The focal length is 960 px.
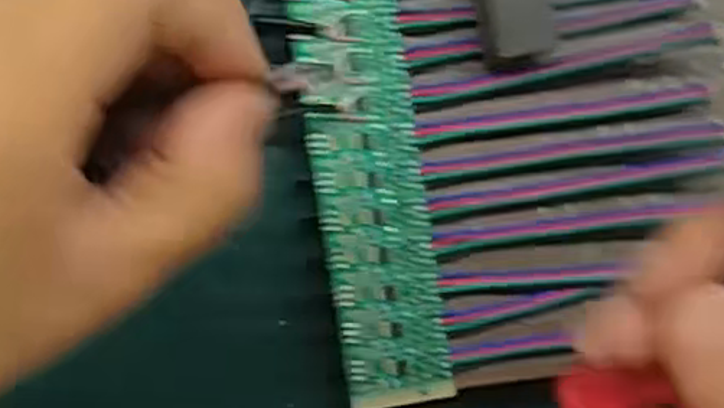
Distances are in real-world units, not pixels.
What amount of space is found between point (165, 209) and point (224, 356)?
149 mm

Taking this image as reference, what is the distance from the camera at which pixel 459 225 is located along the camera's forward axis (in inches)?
12.20

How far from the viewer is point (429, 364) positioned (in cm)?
30.6

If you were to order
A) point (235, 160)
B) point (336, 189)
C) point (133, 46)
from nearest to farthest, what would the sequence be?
point (133, 46) < point (235, 160) < point (336, 189)

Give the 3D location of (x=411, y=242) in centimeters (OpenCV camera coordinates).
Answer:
(1.6, 1.3, 30.6)

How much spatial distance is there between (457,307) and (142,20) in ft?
0.559

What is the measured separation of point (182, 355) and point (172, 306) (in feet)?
0.057

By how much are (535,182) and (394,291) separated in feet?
0.188

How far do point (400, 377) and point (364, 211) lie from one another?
5.4 cm

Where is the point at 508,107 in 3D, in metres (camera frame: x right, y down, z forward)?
(0.047, -0.031, 0.314)

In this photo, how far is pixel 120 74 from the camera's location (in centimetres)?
16.9

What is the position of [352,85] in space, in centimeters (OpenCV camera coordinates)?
(-0.3, -3.7, 30.2)

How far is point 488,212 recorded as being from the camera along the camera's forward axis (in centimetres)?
31.1

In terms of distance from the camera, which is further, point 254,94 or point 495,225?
point 495,225

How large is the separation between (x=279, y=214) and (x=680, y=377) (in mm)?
156

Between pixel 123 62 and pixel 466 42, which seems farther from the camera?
pixel 466 42

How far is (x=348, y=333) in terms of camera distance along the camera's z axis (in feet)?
0.988

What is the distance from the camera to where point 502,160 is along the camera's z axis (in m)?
0.311

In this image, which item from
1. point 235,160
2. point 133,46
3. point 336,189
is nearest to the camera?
point 133,46

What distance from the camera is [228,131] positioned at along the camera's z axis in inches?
7.54

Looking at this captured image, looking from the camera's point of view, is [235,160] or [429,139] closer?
[235,160]

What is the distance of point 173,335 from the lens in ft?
1.067

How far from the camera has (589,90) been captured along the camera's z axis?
12.49 inches
